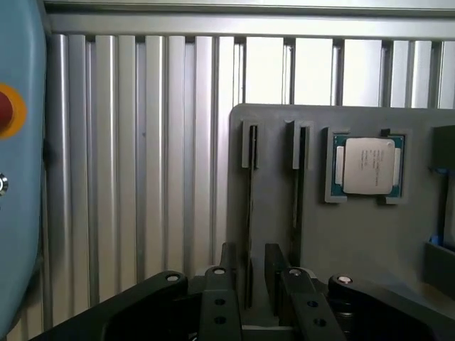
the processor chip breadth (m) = 0.038
